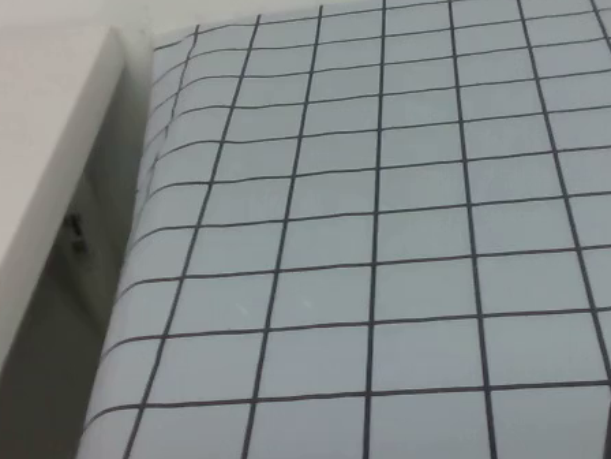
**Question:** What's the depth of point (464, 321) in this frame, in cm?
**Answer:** About 36 cm

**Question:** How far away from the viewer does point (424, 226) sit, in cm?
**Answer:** About 41 cm

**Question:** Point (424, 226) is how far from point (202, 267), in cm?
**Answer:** About 11 cm

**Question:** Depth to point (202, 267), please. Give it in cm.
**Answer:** About 42 cm

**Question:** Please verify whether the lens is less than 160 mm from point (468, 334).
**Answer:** Nope

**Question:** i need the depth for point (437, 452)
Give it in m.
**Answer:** About 0.31 m

